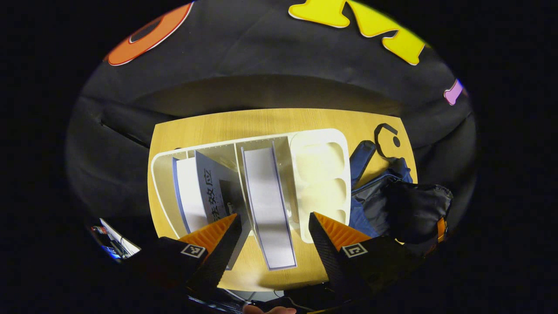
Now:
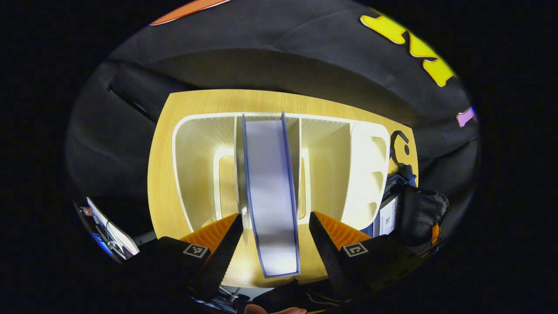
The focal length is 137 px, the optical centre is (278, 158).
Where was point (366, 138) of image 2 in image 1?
[316, 147]
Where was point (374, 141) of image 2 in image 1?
[331, 146]
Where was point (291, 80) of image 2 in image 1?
[250, 97]
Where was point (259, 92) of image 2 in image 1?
[228, 113]
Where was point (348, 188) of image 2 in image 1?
[300, 201]
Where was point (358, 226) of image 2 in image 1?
hidden
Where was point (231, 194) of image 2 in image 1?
hidden
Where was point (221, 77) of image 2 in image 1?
[191, 106]
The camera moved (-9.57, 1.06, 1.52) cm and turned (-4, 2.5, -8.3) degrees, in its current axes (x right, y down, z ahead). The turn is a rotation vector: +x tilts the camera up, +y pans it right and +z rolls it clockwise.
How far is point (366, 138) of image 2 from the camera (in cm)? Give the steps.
In image 1: (316, 147)
Lens distortion: too large to triangulate
Estimated depth ~ 20.1 cm
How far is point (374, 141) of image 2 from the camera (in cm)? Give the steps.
In image 1: (331, 146)
Lens distortion: too large to triangulate
Estimated depth ~ 20.4 cm
